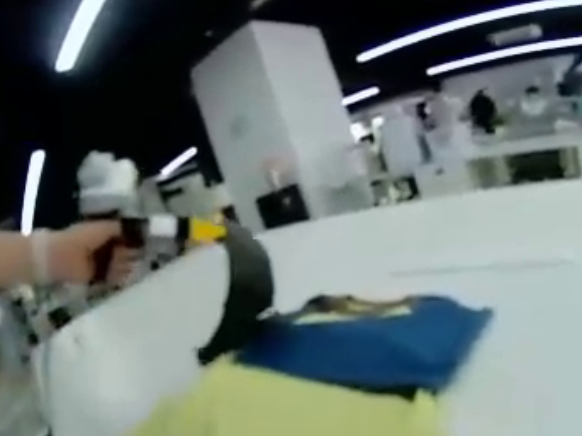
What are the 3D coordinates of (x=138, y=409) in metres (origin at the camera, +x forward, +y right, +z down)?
(0.418, -0.229, 0.255)

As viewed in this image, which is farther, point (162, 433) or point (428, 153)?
point (428, 153)

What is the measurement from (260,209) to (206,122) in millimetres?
1183

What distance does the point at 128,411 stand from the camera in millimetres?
422

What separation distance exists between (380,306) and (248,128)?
9.587 feet

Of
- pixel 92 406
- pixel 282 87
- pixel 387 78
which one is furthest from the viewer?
pixel 387 78

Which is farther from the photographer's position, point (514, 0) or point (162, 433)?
point (514, 0)

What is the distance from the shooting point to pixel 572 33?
412.5 centimetres

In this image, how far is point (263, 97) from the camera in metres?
2.99

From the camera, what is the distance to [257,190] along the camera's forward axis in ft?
10.76

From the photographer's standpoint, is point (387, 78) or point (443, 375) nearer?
point (443, 375)

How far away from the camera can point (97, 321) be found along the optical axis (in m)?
1.16

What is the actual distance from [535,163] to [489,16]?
261.0 centimetres

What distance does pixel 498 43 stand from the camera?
16.455 ft

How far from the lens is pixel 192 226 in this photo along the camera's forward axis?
389mm

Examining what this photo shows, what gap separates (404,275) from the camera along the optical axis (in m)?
0.56

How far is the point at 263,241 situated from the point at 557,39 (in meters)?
6.38

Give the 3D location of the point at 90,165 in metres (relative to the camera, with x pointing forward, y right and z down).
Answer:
(0.378, -0.241, -0.073)

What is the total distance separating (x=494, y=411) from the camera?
0.684ft

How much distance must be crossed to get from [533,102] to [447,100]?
2030mm

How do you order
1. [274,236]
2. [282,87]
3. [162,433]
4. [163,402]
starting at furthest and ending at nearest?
1. [282,87]
2. [274,236]
3. [163,402]
4. [162,433]

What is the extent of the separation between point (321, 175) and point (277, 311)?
2.60 metres

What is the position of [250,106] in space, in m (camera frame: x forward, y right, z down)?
(3.098, -0.387, -1.017)
